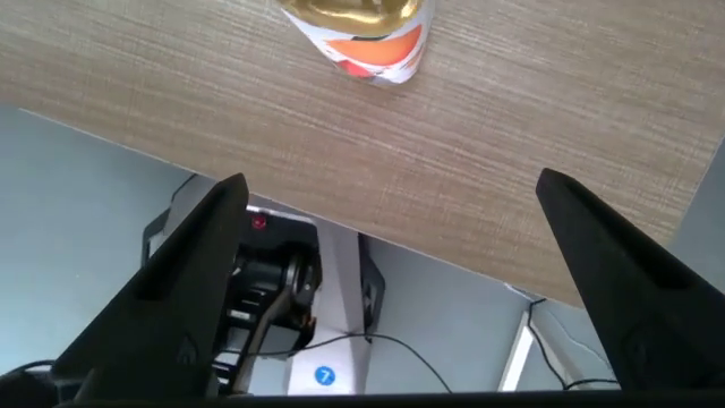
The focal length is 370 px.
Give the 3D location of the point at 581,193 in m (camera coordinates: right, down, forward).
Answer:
(0.060, -0.002, 0.101)

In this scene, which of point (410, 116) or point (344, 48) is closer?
point (344, 48)

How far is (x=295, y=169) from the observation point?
0.27 meters

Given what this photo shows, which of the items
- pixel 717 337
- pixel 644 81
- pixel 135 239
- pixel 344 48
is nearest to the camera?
pixel 717 337

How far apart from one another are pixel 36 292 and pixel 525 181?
4.630 ft

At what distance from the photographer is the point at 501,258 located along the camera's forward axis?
0.848ft

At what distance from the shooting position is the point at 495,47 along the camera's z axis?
0.801ft

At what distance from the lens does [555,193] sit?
0.11 metres

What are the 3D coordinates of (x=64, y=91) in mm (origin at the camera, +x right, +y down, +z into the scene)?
(-226, -83, 278)

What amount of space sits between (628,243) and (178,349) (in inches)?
3.91

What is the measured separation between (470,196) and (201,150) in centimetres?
19.8

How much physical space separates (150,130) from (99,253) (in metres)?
1.00

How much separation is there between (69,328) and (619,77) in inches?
57.08

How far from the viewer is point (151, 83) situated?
27.0 centimetres

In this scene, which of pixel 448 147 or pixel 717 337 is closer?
pixel 717 337

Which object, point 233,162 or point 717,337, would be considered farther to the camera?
point 233,162

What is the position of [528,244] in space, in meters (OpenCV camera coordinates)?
(0.116, 0.030, 0.255)

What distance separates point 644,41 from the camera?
0.771 feet

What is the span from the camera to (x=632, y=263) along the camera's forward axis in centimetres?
7.9

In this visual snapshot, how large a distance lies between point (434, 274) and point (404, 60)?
2.383 ft

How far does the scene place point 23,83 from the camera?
28.1 centimetres

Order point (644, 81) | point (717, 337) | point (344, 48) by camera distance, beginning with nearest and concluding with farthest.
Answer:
point (717, 337) → point (344, 48) → point (644, 81)

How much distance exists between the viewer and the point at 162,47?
0.27 m
